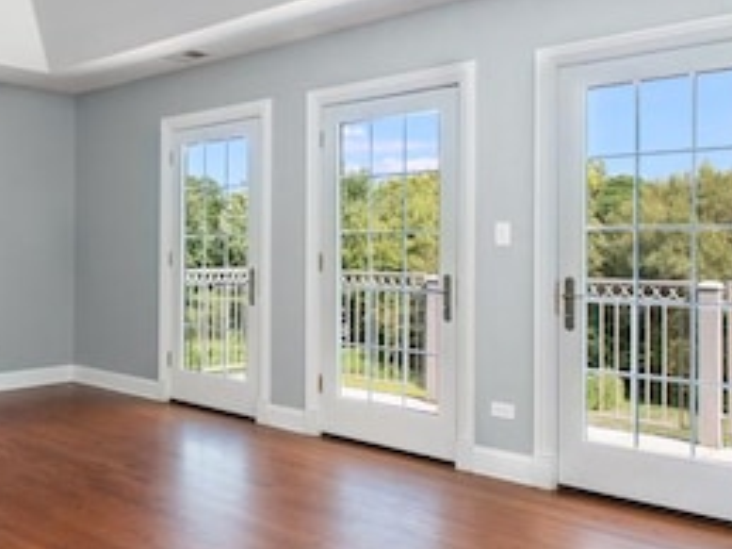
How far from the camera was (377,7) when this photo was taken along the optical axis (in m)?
4.68

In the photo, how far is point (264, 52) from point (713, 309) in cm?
311

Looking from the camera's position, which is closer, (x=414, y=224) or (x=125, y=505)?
(x=125, y=505)

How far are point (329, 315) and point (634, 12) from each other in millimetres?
2386

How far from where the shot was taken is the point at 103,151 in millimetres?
6564

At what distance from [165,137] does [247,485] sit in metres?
3.00

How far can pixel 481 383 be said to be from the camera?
15.4 ft

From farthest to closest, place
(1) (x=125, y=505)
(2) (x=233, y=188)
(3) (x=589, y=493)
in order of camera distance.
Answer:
(2) (x=233, y=188), (3) (x=589, y=493), (1) (x=125, y=505)

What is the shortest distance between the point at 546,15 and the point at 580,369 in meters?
1.78

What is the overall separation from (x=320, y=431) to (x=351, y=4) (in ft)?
8.61

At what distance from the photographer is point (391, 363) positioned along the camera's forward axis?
5.07m

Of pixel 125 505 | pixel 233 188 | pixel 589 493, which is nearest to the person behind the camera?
pixel 125 505

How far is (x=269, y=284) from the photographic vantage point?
557cm

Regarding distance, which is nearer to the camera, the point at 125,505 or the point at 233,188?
the point at 125,505

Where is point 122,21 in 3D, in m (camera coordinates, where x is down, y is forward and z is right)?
(-1.62, 4.97, -1.54)

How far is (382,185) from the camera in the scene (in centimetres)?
508

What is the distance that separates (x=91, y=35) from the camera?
5193mm

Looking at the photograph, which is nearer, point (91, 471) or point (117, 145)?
point (91, 471)

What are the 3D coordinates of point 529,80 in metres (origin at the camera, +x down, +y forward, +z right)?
(-1.01, 4.48, 0.80)

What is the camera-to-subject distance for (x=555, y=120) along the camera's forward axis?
4.44 m

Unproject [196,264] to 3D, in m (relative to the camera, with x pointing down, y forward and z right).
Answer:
(-0.08, 6.07, -1.29)

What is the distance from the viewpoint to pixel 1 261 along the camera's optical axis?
6207 millimetres

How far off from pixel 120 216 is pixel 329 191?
83.1 inches
